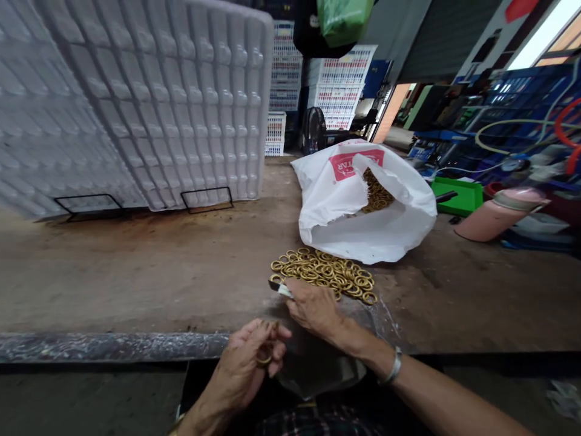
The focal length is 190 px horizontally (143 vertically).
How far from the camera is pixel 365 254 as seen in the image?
1.568ft

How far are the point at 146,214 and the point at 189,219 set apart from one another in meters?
0.165

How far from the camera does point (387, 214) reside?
0.588m

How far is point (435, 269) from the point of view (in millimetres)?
474

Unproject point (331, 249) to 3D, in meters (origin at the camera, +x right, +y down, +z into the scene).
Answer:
(0.099, 0.103, 0.483)

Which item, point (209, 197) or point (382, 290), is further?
point (209, 197)

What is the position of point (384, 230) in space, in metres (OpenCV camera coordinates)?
(0.256, 0.046, 0.549)

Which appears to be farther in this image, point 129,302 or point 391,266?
point 391,266

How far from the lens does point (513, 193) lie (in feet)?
1.616

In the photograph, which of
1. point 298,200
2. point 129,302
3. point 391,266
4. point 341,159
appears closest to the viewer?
point 129,302

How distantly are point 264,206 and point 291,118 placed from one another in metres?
3.630

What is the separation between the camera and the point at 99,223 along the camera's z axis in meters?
0.524

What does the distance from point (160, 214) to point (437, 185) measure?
1033mm

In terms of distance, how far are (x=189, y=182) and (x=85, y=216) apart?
0.388m

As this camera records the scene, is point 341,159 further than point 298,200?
No

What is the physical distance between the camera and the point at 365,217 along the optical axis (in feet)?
1.902

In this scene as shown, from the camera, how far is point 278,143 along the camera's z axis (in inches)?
101.73

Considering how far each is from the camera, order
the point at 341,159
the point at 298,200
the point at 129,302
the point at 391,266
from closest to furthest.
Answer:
the point at 129,302 < the point at 391,266 < the point at 341,159 < the point at 298,200

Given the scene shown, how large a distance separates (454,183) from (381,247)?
0.590 metres

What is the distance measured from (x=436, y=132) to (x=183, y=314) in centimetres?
113.4

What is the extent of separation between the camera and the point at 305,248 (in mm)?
491

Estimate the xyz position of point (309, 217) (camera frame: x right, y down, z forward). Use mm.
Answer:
(46, -1, 483)

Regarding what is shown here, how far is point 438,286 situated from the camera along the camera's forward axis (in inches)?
17.10
